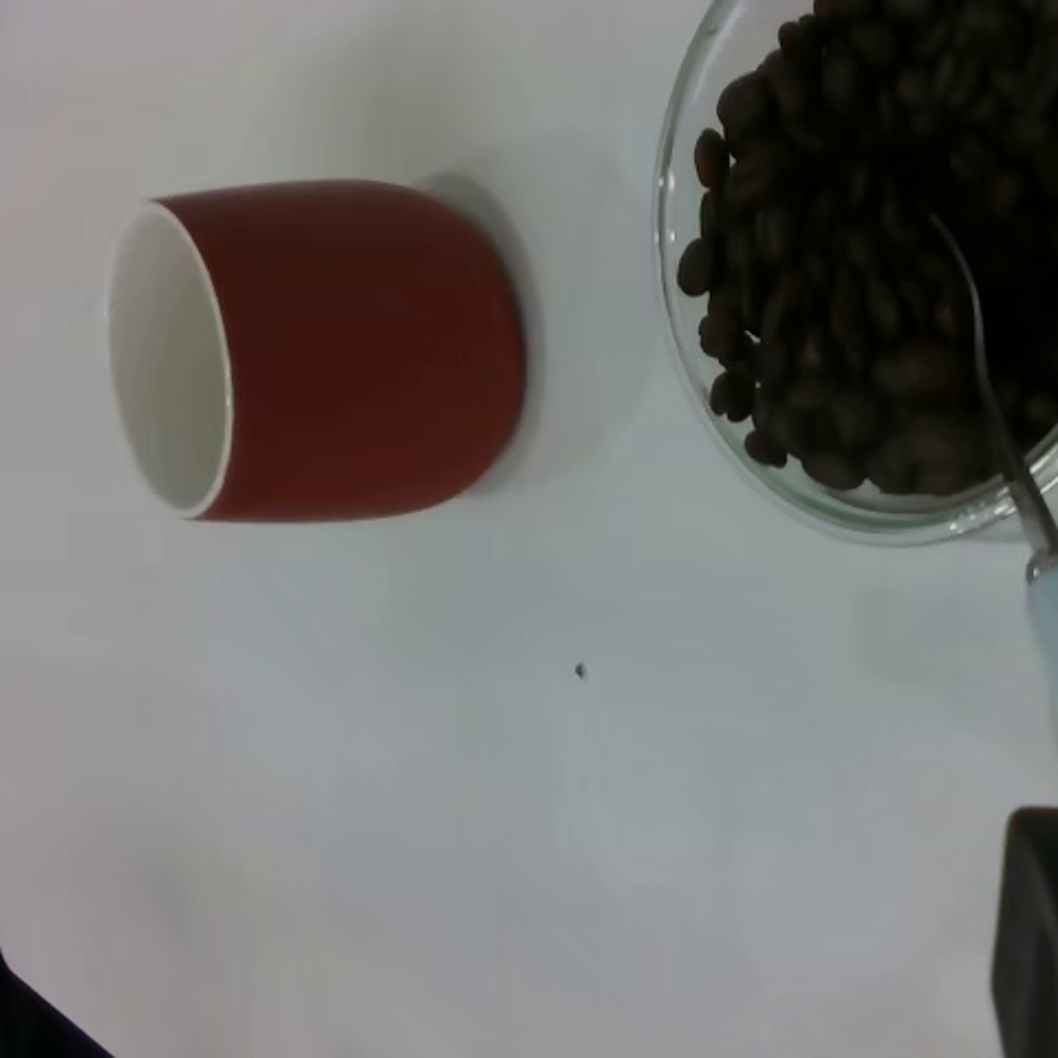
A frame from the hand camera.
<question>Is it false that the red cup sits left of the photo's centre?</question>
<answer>No.</answer>
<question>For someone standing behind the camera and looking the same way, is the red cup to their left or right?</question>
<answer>Left.</answer>
